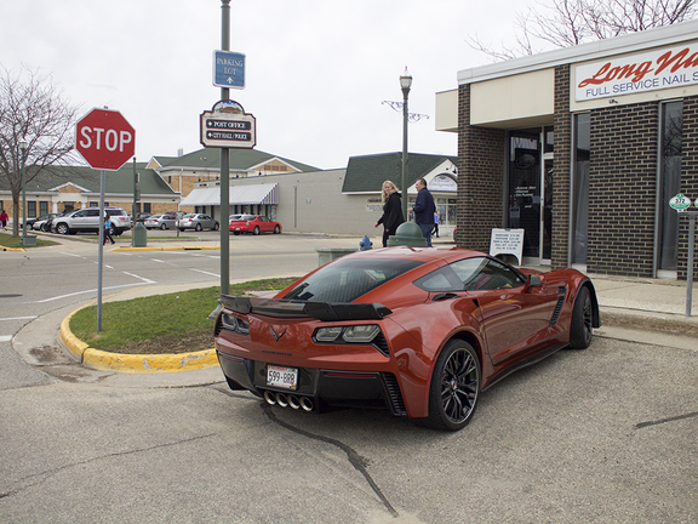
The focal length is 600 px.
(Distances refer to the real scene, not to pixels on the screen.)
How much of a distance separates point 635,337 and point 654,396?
7.52 feet

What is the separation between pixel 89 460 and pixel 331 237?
38629 mm

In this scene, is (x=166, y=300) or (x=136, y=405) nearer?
(x=136, y=405)

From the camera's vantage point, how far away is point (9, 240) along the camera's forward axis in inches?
1218

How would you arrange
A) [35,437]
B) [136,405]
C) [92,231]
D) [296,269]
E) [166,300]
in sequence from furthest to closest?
1. [92,231]
2. [296,269]
3. [166,300]
4. [136,405]
5. [35,437]

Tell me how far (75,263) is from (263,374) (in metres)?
16.3

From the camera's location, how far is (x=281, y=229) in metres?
51.7

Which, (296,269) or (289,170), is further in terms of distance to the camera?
(289,170)

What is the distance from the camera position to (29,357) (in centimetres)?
716

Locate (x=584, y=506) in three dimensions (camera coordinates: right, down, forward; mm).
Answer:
(1293, 1339, 3285)

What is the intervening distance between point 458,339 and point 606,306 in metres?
4.88

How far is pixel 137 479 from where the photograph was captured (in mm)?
3753

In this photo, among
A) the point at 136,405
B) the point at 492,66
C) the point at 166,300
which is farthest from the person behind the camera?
the point at 492,66

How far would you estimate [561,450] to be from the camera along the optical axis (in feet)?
13.3

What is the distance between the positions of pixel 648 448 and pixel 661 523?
3.46 ft

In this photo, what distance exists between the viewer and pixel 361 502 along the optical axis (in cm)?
339

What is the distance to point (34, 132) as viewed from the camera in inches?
1180

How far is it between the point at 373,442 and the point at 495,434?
894mm

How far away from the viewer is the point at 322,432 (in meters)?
4.52

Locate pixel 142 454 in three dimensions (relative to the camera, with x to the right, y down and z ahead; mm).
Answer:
(-1433, 1332, 4180)

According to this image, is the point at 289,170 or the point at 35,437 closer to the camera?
the point at 35,437

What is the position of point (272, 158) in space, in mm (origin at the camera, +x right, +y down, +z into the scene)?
(-9337, -12576, 73016)

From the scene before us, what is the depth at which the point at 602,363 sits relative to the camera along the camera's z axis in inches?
242
